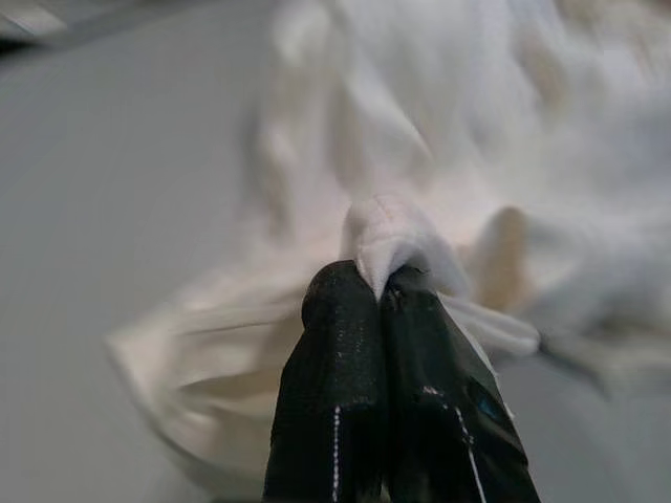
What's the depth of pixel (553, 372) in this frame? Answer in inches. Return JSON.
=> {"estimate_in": 5.9}
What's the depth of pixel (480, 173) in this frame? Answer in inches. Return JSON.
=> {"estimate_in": 6.3}
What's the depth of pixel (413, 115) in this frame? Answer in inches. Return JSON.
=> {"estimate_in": 6.5}
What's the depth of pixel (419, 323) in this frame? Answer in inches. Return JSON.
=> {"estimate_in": 2.7}
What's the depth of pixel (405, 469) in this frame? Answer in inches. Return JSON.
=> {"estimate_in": 2.4}
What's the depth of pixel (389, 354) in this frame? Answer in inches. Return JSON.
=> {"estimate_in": 2.6}
